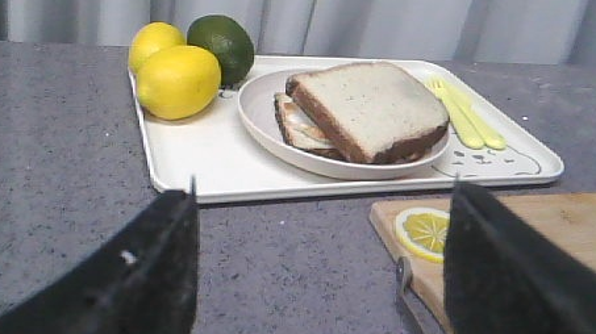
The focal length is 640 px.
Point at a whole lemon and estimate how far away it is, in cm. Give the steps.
Position in the image: (179, 79)
Edges: (137, 96), (219, 68)
Size in the image = sqrt((219 - 137)^2 + (96 - 68)^2) = 87 px
True size: about 7.6 cm
Depth = focal length * true size / size in the image = 640 * 7.6 / 87 = 55.9 cm
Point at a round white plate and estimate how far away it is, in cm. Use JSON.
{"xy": [255, 99], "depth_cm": 62.1}
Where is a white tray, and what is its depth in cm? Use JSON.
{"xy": [208, 147], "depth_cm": 54.6}
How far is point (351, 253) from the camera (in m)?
0.452
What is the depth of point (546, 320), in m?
0.078
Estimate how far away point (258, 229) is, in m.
0.459
